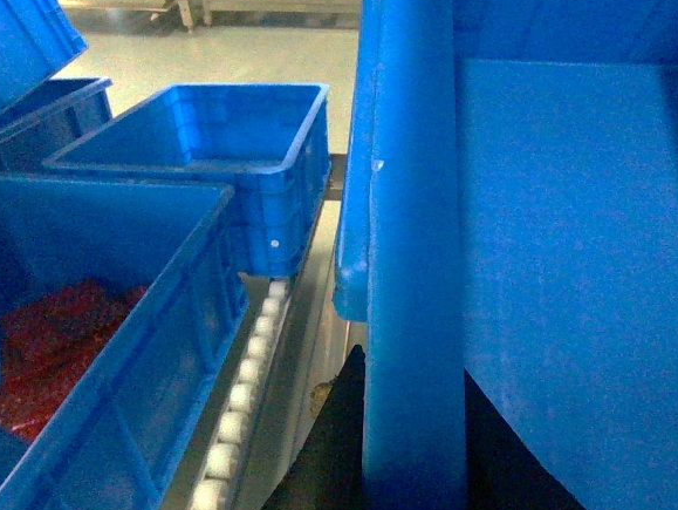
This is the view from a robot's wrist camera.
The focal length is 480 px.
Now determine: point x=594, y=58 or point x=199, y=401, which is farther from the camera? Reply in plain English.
Point x=199, y=401 is deeper.

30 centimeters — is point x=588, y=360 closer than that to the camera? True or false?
true

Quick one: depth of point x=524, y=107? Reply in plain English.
Maybe 28.5 centimeters.

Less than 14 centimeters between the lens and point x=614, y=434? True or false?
false

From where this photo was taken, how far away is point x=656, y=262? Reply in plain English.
The camera is 24.3 centimeters from point x=656, y=262.

